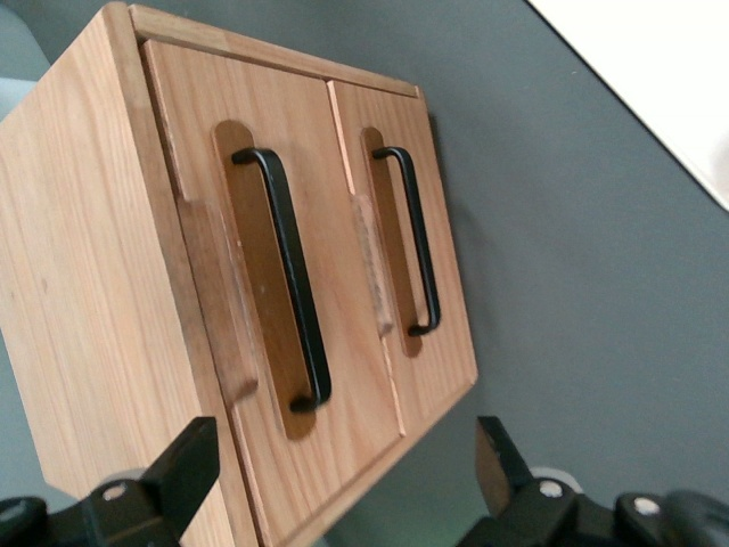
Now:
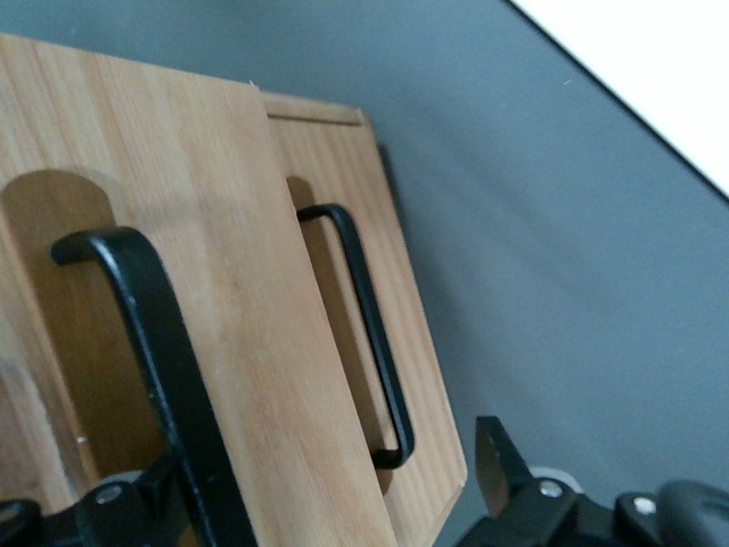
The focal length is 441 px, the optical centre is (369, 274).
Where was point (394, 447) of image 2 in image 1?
[425, 323]
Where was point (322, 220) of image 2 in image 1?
[389, 159]
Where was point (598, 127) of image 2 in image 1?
[592, 106]
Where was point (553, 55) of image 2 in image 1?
[563, 51]
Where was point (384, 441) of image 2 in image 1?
[418, 321]
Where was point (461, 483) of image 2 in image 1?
[471, 379]
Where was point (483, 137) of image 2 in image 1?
[508, 111]
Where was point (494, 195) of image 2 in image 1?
[513, 156]
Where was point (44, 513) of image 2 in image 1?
on the gripper
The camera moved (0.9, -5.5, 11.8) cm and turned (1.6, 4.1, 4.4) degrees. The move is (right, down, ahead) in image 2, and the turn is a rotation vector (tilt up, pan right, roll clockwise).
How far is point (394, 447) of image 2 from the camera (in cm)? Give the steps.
In image 1: (425, 323)
Lens distortion: small
Without the rotation = (425, 323) rotated by (-1.6, -4.1, -4.4) degrees = (397, 332)
Parallax in y = 332 - 447 = -115 px
Pixels from centre = 332 - 274 = 58 px
Depth = (focal length · move down - pixels from centre · move ahead) / parallax = (441 · (-5.5) - 58 · 11.8) / (-115) = (-2425.5 - 684.4) / (-115) = -3109.9 / (-115) = 27.0 cm
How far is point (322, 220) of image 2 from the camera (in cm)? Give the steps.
In image 1: (389, 159)
Lens distortion: small
Without the rotation = (389, 159) rotated by (-1.6, -4.1, -4.4) degrees = (349, 172)
Parallax in y = 172 - 220 = -48 px
Pixels from centre = 172 - 274 = -102 px
Depth = (focal length · move down - pixels from centre · move ahead) / parallax = (441 · (-5.5) - (-102) · 11.8) / (-48) = (-2425.5 - (-1203.6)) / (-48) = -1221.9 / (-48) = 25.5 cm
